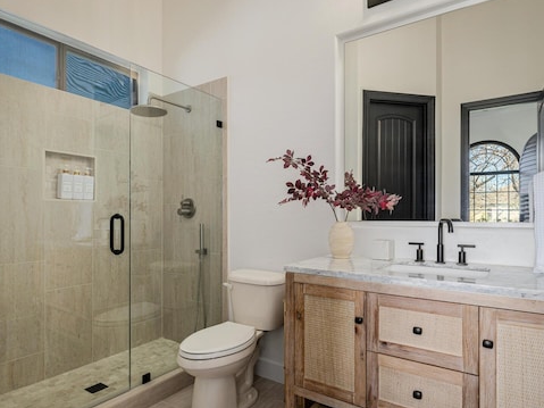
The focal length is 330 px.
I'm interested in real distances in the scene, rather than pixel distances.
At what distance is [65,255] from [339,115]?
2038mm

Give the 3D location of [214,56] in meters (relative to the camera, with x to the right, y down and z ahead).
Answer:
(-0.44, -1.14, 2.65)

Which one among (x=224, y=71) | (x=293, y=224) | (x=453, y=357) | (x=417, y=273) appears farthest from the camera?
(x=224, y=71)

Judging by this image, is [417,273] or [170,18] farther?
[170,18]

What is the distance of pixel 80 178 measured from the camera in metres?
2.35

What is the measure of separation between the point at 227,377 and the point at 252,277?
1.90ft

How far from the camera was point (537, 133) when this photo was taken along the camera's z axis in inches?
56.7

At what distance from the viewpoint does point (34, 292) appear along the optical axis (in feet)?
7.11

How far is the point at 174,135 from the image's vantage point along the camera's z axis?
8.59 feet

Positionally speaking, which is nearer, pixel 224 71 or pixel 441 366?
pixel 441 366

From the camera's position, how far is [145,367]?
221cm

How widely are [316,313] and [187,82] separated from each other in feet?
7.25

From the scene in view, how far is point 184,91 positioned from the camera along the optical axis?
262 centimetres

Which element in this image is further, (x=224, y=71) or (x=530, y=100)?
(x=224, y=71)

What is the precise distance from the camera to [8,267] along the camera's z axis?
6.79 feet

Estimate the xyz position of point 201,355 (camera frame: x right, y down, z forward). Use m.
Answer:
(-0.35, 0.77, 1.66)

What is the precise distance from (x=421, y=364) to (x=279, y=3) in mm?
2294

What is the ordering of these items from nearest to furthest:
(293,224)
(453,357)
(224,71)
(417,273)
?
(453,357)
(417,273)
(293,224)
(224,71)

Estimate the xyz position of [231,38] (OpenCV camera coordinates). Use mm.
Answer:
(-298, -1236, 2544)

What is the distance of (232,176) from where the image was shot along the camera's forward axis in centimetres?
250

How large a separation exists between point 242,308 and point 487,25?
203 cm

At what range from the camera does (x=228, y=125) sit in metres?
2.53

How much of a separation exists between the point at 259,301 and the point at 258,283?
0.12 m
